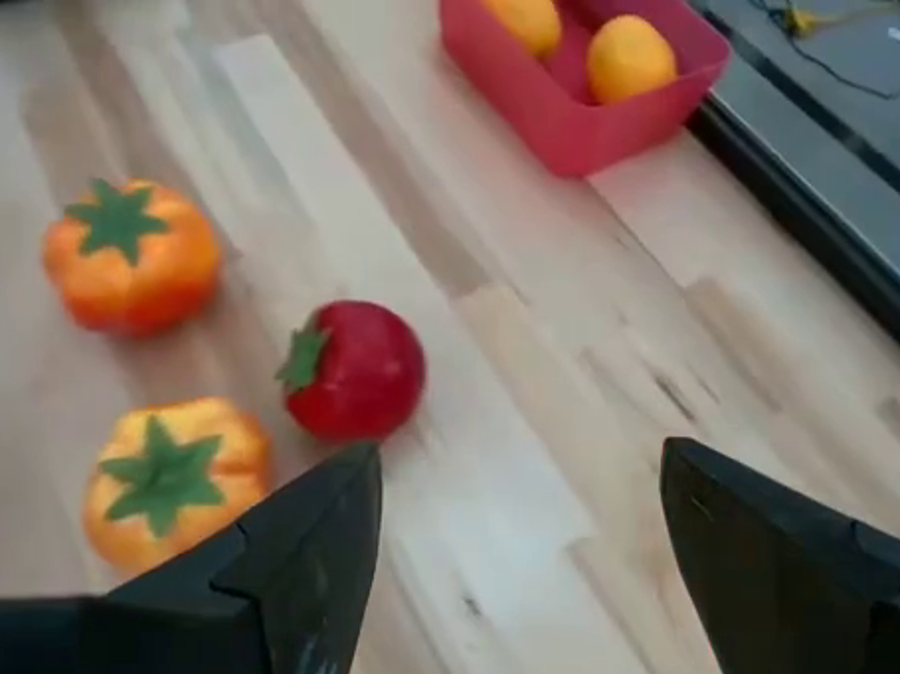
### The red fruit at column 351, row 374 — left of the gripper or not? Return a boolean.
true

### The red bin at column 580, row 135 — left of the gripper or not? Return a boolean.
false

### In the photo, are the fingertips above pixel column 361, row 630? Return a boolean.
true

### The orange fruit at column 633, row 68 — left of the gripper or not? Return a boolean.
false

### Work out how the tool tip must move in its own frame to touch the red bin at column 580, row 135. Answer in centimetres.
right 5.8 centimetres / up 5.0 centimetres / forward 31.8 centimetres

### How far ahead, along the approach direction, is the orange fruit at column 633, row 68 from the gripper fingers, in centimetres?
~35.8 centimetres

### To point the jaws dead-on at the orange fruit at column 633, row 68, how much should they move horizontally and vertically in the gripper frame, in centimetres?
right 9.7 centimetres / up 9.0 centimetres

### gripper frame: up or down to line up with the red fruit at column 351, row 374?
down

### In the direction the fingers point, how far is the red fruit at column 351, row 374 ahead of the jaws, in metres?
~0.166 metres

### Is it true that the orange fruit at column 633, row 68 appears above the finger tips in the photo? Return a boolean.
true

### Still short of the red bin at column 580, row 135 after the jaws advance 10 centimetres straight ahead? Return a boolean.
true

